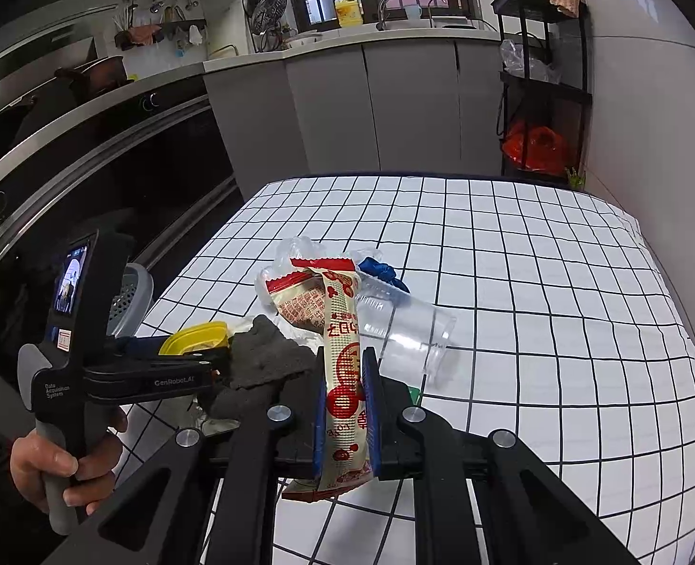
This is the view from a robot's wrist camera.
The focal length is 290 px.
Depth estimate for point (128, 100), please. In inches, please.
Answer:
17.3
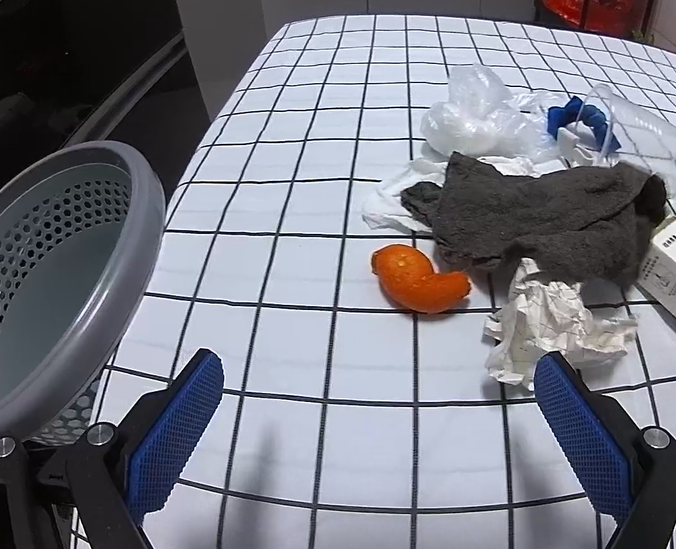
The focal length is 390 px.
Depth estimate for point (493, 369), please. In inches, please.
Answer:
5.8
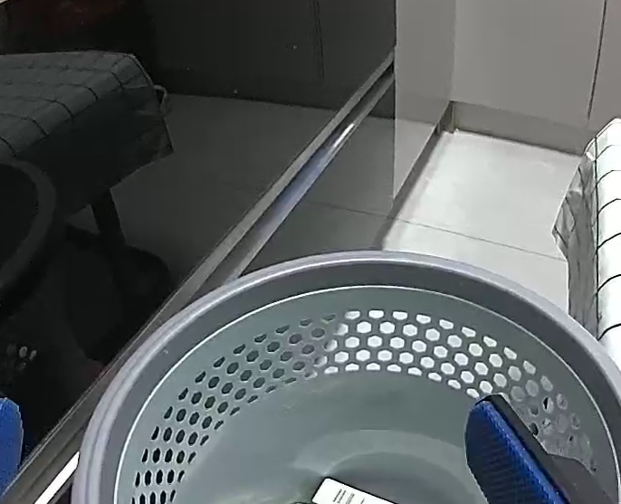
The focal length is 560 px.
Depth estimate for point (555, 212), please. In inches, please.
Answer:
43.1
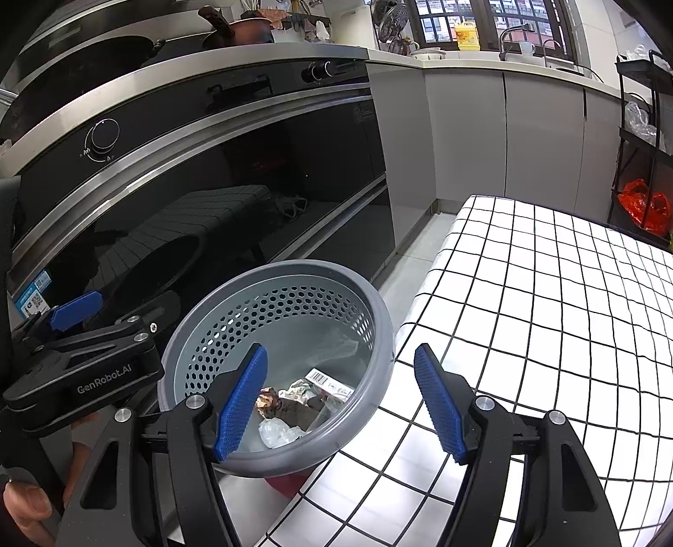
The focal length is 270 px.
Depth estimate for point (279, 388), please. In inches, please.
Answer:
17.2
